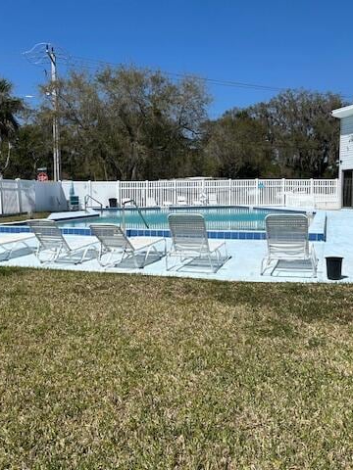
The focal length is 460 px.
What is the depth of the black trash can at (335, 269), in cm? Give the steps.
Edges: (334, 255), (334, 280)
True span ≈ 31.5 cm
Apparent span = 280 - 255 = 25 px
Depth = focal length · true span / apparent span = 460 · 31.5 / 25 = 579.6 cm
